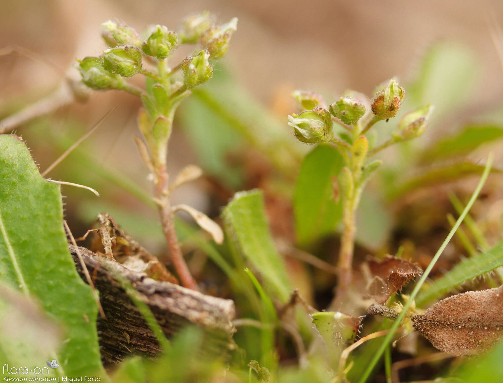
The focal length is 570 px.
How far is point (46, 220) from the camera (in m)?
0.037
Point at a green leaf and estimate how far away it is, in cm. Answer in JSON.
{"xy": [256, 240], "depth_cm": 4.7}
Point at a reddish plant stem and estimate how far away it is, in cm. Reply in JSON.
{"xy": [171, 227], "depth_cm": 4.3}
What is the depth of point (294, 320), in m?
0.045
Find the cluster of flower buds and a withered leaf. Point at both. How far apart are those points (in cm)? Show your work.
Cluster of flower buds: pixel (156, 49), depth ~ 3.8 cm
Withered leaf: pixel (389, 276), depth ~ 3.8 cm
Offset across the image ~ 2.2 cm
Depth offset = 3.8 - 3.8 = 0.0 cm
Total distance = sqrt(offset across the image**2 + depth offset**2) = sqrt(2.2**2 + 0.0**2) = 2.2 cm
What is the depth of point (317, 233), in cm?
5.2
